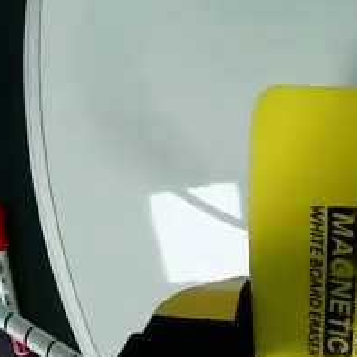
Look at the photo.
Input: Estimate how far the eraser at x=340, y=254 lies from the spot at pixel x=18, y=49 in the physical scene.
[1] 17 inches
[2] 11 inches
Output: [2]
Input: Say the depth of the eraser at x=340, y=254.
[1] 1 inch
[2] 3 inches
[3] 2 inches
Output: [2]
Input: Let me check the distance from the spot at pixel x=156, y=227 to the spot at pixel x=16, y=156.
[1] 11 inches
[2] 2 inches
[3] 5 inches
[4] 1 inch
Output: [3]
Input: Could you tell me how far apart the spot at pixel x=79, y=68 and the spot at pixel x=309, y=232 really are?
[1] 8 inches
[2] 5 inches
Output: [1]
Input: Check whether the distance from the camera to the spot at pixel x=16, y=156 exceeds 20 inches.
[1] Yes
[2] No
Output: [2]
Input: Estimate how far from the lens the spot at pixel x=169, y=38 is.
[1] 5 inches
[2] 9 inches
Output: [2]
